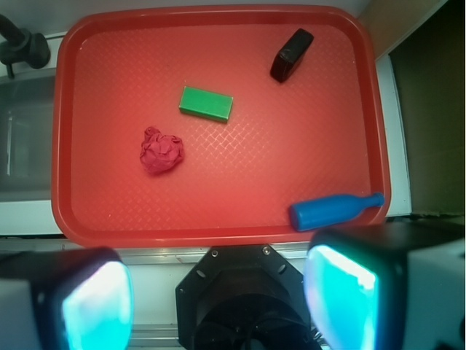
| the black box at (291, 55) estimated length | 63 millimeters |
